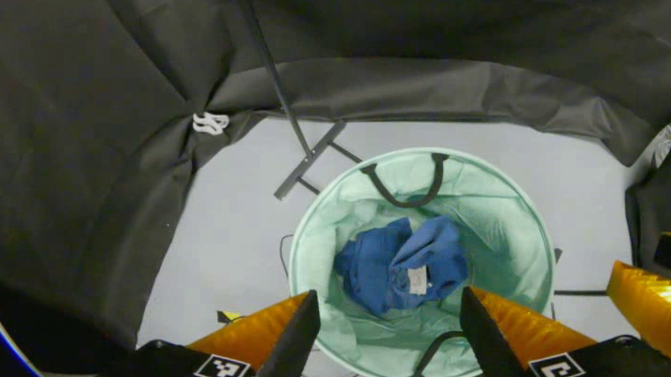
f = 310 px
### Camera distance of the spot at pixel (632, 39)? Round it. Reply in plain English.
Its depth is about 28 centimetres.

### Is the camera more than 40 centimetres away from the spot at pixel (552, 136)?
yes

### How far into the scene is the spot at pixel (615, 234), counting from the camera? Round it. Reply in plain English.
It's 52 centimetres away.

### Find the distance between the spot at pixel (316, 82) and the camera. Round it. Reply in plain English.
Estimated at 68 centimetres.

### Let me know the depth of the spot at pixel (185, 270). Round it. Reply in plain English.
Close to 69 centimetres.

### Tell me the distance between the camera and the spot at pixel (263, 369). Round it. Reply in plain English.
That's 9 centimetres.

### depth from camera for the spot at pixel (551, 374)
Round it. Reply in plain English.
About 6 centimetres from the camera.

